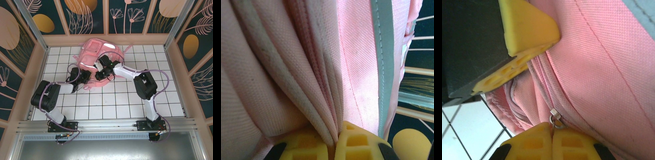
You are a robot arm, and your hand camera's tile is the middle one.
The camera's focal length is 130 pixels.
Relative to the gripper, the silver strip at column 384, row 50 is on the right.
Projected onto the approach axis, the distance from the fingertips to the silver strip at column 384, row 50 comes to 0.022 metres.
